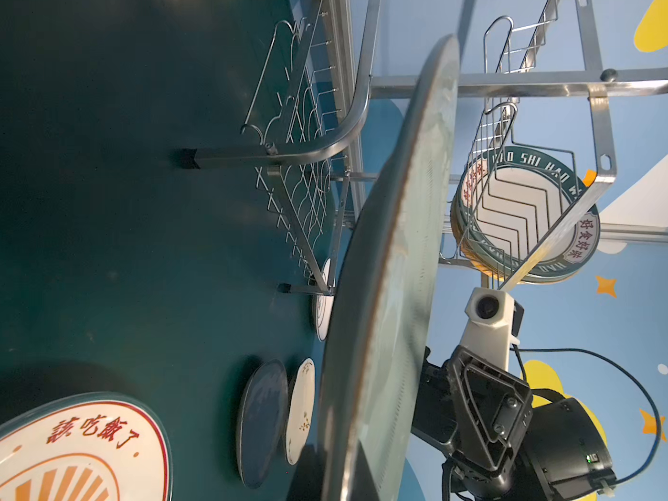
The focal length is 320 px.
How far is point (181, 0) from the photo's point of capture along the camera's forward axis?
26.1 centimetres

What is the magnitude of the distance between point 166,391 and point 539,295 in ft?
2.937

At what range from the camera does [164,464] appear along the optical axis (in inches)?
9.33

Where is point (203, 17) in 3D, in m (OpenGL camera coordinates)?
(-0.113, 0.185, -0.289)

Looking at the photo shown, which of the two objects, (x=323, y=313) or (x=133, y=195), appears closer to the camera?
(x=133, y=195)

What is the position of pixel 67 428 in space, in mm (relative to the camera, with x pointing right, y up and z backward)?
(-148, -92, -168)

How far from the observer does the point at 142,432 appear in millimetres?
217

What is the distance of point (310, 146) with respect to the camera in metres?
0.255

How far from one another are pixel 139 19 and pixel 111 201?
116 mm

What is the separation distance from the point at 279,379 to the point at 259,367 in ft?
0.308

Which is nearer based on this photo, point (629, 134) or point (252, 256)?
point (252, 256)

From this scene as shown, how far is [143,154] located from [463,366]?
0.284 m

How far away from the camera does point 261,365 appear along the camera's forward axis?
16.79 inches

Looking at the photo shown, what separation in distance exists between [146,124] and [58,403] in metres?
0.173

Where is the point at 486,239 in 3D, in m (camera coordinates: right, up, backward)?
(0.211, 0.010, -0.452)

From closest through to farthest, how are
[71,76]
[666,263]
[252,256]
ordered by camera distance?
1. [71,76]
2. [252,256]
3. [666,263]

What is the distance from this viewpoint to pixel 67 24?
0.177 m

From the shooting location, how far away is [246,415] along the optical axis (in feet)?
1.308

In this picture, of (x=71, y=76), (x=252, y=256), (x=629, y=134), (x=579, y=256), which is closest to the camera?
(x=71, y=76)

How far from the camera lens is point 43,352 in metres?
0.168

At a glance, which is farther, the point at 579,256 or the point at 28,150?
the point at 579,256

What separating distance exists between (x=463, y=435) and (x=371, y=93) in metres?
0.265

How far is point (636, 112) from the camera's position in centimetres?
58.4
